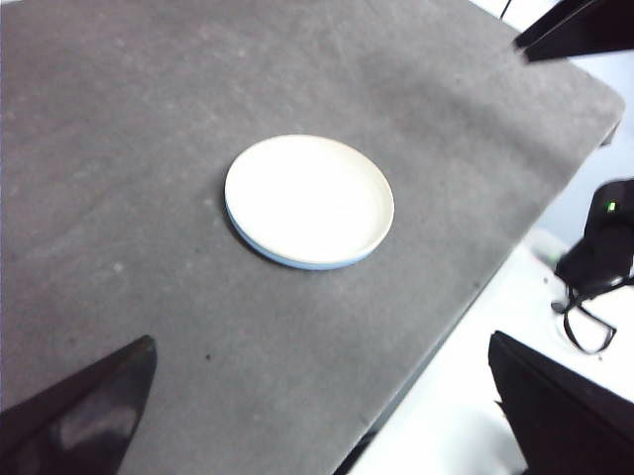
I need to know: is the white plate located at 308,200 over 100 cm from the camera? Reply YES or NO.
NO
Estimate how far from the lens the spot at 376,297 is. Report lengths in cm.
50.9 cm
does the spot at 548,328 exceed 110 cm in distance from the camera
Reply YES or NO.
NO
what's the gap in depth from the spot at 351,232 to the spot at 530,94
Report lengths in cm.
26.6 cm
What's the camera depth reading for the spot at 399,215? Report lengths in cm.
58.8 cm
From the camera, how far is the spot at 223,298? Report lengths in cm.
46.8 cm
Tell me how far into the scene the spot at 178,194 sits, measured from the camera. Report lengths in cm.
53.5 cm
